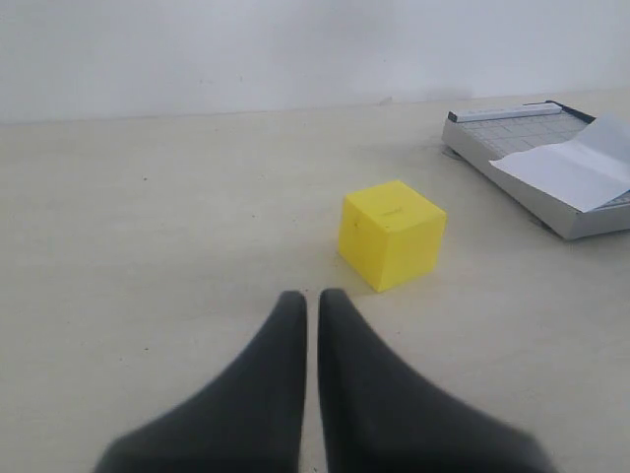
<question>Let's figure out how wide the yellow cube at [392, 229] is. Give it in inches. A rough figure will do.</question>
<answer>Around 4 inches across.</answer>
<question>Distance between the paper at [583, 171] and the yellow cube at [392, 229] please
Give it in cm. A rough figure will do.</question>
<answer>Approximately 27 centimetres.</answer>
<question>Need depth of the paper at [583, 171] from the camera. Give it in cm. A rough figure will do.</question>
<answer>Around 50 centimetres.</answer>
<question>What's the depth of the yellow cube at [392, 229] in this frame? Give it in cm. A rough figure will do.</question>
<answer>Around 36 centimetres.</answer>
